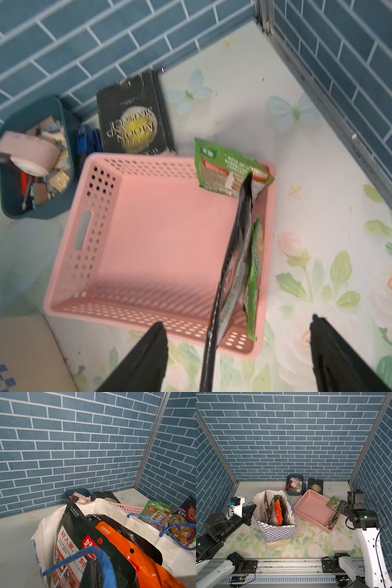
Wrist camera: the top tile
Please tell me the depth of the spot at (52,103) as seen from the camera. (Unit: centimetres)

56.8

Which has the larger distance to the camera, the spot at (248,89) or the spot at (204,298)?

spot at (248,89)

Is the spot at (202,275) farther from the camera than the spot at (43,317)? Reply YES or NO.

NO.

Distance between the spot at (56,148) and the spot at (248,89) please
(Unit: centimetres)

43.2

